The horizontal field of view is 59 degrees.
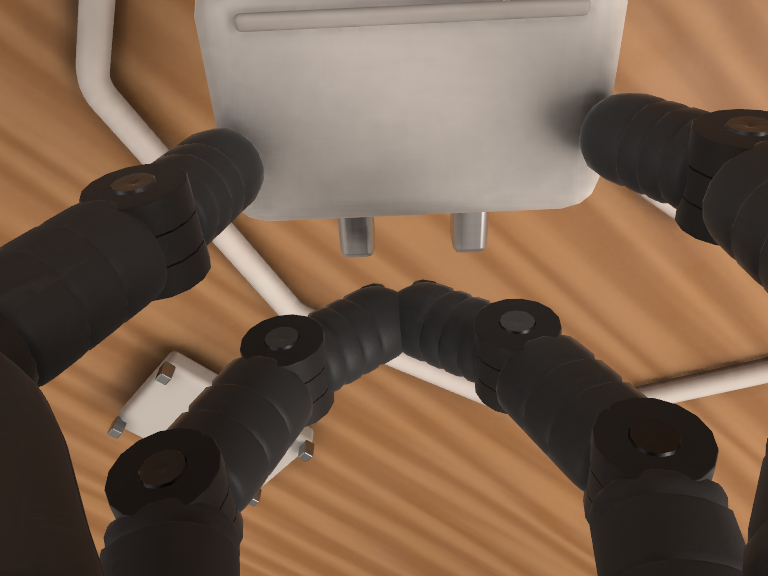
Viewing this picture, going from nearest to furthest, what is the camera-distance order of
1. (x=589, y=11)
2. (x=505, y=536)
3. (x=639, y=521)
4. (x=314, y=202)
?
1. (x=639, y=521)
2. (x=589, y=11)
3. (x=314, y=202)
4. (x=505, y=536)

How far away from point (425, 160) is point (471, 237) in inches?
1.13

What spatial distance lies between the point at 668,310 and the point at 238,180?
10.05 inches

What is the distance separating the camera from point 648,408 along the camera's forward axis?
0.105m

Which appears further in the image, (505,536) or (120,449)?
(505,536)

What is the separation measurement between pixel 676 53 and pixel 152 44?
191 mm

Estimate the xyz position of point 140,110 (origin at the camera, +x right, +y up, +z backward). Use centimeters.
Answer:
(-9.4, 6.9, -26.3)

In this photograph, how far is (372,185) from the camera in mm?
135

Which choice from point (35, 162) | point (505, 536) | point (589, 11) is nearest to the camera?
point (589, 11)

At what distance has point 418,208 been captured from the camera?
0.456 ft

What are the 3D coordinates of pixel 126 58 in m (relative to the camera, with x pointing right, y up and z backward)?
(-0.095, 0.085, -0.251)

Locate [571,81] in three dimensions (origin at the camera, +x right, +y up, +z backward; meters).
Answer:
(0.034, 0.037, -0.123)

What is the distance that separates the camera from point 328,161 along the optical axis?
131mm

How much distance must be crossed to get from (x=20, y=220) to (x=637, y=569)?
28.7cm

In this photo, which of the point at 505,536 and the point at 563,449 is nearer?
the point at 563,449

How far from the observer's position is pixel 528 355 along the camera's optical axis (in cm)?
11.9

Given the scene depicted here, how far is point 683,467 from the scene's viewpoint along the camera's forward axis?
0.095m

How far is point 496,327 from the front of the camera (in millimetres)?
126

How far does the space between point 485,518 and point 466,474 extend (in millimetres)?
43

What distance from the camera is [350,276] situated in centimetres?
30.7

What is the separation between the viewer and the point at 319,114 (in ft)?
0.413

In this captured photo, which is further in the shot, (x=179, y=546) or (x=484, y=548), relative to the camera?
(x=484, y=548)

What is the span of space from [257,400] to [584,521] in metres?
0.347
